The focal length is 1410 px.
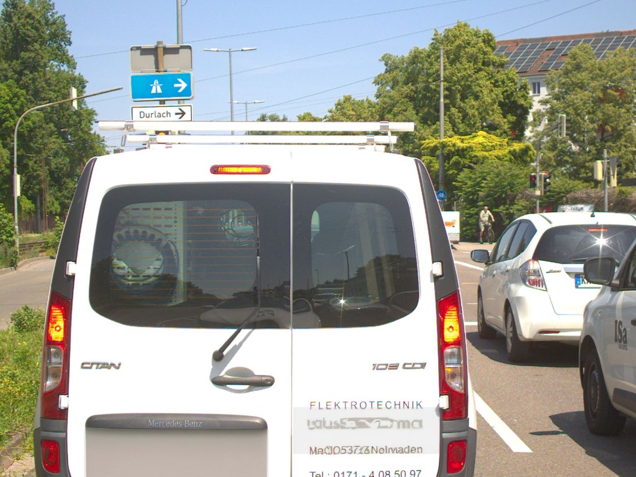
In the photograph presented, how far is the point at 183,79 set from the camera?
2705cm

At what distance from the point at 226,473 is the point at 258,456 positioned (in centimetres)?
15

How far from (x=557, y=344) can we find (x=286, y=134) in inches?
344

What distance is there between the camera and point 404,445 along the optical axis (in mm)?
5284

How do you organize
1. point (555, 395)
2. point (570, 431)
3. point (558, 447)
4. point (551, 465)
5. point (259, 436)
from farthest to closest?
point (555, 395) → point (570, 431) → point (558, 447) → point (551, 465) → point (259, 436)

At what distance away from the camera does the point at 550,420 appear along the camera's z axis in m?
10.4

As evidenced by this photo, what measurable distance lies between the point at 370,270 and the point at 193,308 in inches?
30.4

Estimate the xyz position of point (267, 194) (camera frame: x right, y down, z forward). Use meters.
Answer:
(-0.19, -0.17, 5.30)

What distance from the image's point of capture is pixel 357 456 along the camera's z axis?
525cm

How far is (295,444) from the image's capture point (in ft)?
17.1

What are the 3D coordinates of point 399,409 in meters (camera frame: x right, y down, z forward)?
(0.31, 0.64, 5.29)

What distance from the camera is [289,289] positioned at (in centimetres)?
526

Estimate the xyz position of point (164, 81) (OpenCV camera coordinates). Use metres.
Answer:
(-2.96, -2.99, 27.09)

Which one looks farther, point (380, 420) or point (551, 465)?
point (551, 465)

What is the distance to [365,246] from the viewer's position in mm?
5853

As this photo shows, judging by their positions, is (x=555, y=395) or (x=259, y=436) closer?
(x=259, y=436)

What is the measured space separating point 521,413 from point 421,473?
563cm

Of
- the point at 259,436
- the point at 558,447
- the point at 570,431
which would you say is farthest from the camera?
the point at 570,431

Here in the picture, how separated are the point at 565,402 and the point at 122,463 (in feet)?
22.1

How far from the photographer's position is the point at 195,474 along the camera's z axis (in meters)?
5.24

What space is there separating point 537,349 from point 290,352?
906 centimetres

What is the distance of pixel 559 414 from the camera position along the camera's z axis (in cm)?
1082
